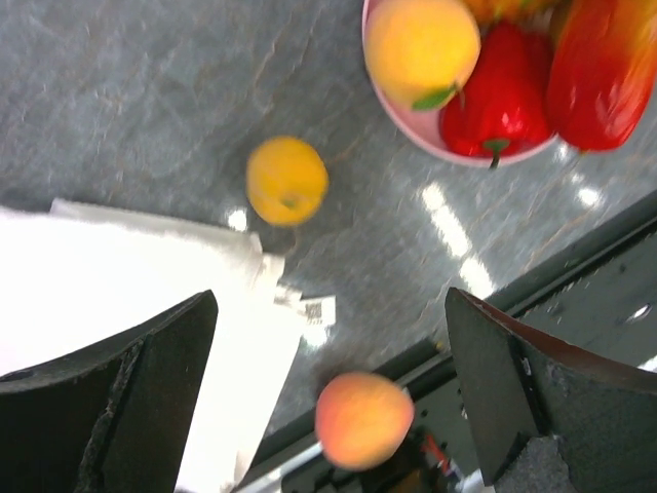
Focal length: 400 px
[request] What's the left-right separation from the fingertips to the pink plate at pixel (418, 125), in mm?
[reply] Estimate: 68 millimetres to the right.
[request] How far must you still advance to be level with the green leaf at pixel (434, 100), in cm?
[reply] Close to 16.6 centimetres.
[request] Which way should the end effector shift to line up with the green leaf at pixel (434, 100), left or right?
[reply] My answer: right.
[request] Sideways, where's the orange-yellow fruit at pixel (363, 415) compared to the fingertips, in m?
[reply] Should be 0.024 metres to the right.
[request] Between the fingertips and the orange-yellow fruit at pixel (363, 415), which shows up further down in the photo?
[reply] In the photo, the orange-yellow fruit at pixel (363, 415) appears further down.
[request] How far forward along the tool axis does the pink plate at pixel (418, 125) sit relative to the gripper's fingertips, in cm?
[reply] It's 19.6 centimetres.
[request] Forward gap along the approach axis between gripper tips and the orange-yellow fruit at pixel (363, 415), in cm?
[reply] Approximately 1.6 centimetres.
